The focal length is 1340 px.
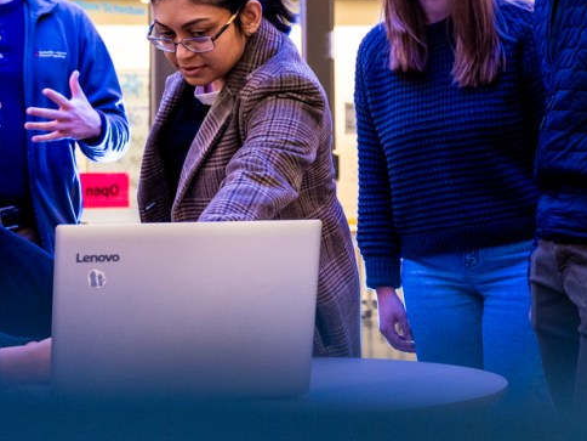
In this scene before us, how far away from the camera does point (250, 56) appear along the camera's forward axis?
232 centimetres

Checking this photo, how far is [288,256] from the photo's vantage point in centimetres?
165

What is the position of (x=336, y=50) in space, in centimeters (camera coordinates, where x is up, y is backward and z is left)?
(91, -716, -23)

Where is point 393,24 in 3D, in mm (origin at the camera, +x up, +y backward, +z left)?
(400, -2743, -204)

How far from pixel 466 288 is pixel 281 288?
3.62ft

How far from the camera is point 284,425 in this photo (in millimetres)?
526

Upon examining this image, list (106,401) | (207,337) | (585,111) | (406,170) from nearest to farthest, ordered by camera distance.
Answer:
(106,401)
(207,337)
(585,111)
(406,170)

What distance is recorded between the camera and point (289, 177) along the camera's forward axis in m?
2.20

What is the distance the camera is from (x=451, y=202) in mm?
2683

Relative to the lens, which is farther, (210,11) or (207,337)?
(210,11)

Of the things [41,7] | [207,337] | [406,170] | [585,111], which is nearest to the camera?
[207,337]

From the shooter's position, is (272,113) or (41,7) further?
(41,7)

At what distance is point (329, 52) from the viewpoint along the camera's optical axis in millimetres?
7106

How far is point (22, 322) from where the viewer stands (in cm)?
277

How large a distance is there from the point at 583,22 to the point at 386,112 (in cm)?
79

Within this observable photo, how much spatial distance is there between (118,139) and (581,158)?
1.48 metres

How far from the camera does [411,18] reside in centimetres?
274

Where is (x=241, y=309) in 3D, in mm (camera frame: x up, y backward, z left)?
(-106, -1603, 62)

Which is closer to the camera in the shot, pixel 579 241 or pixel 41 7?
pixel 579 241

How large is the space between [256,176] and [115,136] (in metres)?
1.17

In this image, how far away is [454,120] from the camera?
2.69m

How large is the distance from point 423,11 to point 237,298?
131 cm

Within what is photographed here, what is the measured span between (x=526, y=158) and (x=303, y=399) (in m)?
2.10
